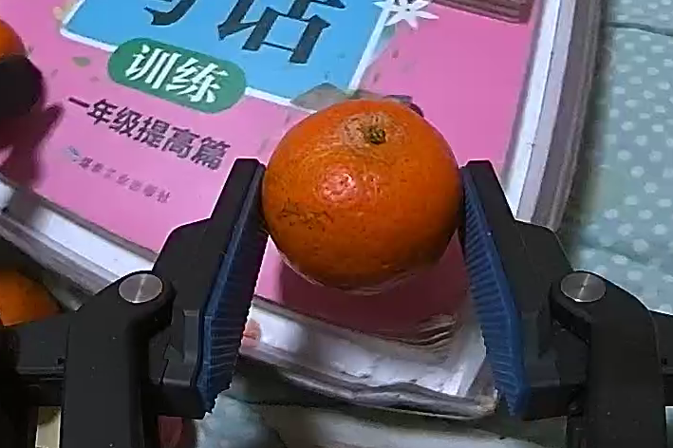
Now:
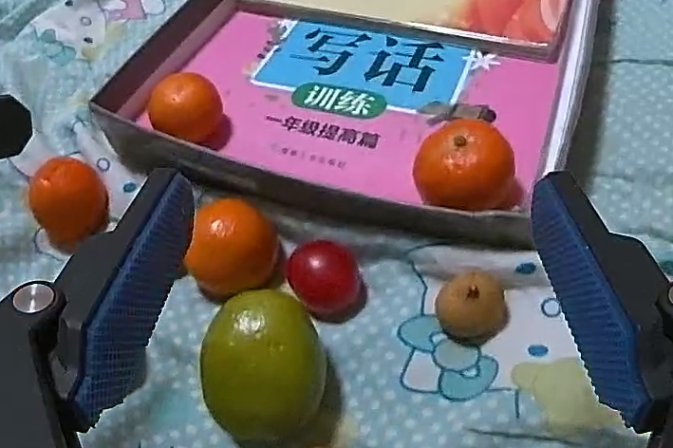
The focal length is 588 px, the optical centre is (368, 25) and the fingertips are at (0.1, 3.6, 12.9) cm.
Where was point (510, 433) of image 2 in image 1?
out of view
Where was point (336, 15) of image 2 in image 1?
out of view
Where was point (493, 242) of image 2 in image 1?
[406, 418]
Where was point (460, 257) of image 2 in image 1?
[347, 431]
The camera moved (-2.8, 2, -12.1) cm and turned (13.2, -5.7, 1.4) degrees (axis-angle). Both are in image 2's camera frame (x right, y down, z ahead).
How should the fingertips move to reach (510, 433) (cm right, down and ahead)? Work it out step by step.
In image 1: out of view, so can't triangulate
Depth by eye ≈ 14.7 cm
Right of the camera ≈ 4.4 cm
Down from the camera ≈ 12.7 cm
From the fingertips = (right, down, depth) - fingertips = (4.4, 12.7, 14.7) - (0.1, 3.6, 12.9) = (4.3, 9.1, 1.8) cm
Between the fingers? no
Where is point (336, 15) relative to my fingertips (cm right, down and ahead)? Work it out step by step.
In image 1: out of view, so can't triangulate
Depth by eye ≈ 34.9 cm
Right of the camera = (x - centre x) · depth / focal length = (336 - 368) · 34.9 / 588 = -1.9 cm
Down from the camera = (y - centre y) · depth / focal length = (15 - 25) · 34.9 / 588 = -0.6 cm
From the fingertips = (right, down, depth) - fingertips = (-1.9, -0.6, 34.9) - (0.1, 3.6, 12.9) = (-2.0, -4.2, 22.0) cm
Between the fingers? no
